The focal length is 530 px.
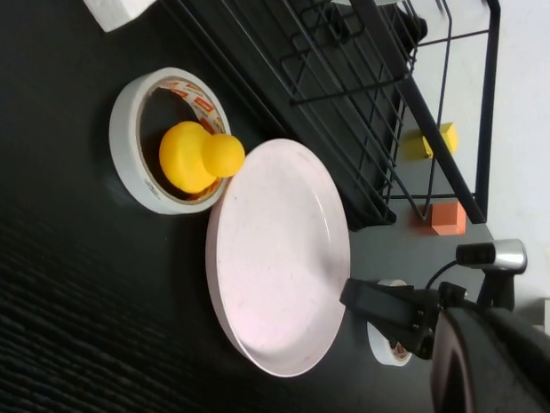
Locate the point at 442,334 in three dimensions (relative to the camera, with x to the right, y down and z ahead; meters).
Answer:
(0.032, 0.024, 0.102)

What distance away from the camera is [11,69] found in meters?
0.277

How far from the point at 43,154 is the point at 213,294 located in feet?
0.478

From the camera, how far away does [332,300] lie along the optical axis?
0.513m

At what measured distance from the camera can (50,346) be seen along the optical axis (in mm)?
276

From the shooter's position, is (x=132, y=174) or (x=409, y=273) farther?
(x=409, y=273)

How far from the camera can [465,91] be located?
0.770 metres

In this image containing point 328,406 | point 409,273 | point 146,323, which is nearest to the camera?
point 146,323

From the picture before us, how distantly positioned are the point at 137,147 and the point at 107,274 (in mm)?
76

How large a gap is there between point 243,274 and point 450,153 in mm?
201

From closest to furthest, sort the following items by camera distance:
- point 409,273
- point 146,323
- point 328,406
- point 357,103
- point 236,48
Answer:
1. point 146,323
2. point 236,48
3. point 328,406
4. point 357,103
5. point 409,273

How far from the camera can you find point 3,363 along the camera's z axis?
256mm

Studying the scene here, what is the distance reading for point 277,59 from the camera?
44.6 cm

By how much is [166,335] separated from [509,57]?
0.595 metres

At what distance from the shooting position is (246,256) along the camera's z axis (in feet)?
1.362

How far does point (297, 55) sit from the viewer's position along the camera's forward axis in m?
0.461

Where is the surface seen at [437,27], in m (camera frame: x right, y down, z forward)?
(0.208, -0.230, 0.697)

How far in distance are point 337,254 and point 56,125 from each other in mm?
312

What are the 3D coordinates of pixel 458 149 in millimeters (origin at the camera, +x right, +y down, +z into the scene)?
(294, -91, 870)

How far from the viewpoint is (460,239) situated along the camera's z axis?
2.932 feet

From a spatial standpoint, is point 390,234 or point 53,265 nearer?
point 53,265

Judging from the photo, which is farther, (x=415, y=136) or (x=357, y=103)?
(x=415, y=136)

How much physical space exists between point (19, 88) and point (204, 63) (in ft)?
0.495
